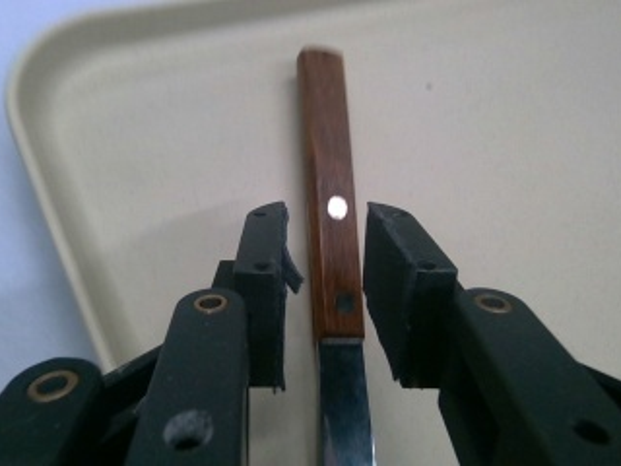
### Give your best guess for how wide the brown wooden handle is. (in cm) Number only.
1.3

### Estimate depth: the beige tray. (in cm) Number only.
18.3

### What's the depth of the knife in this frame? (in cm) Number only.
9.2

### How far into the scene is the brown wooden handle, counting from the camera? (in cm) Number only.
11.9

